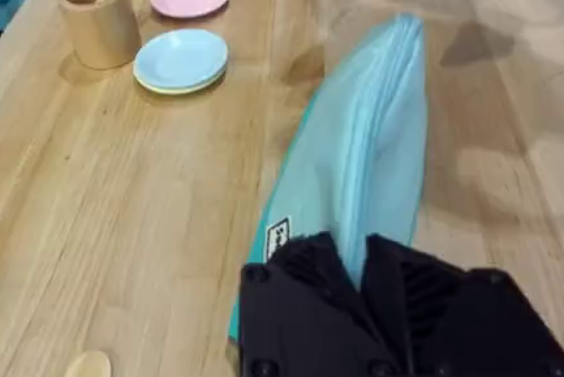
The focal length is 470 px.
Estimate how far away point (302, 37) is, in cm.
42.7
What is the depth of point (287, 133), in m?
0.354
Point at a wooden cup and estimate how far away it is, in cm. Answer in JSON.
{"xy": [103, 30], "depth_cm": 39.3}
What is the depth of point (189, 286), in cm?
28.2
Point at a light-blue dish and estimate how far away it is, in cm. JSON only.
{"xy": [181, 56], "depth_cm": 40.8}
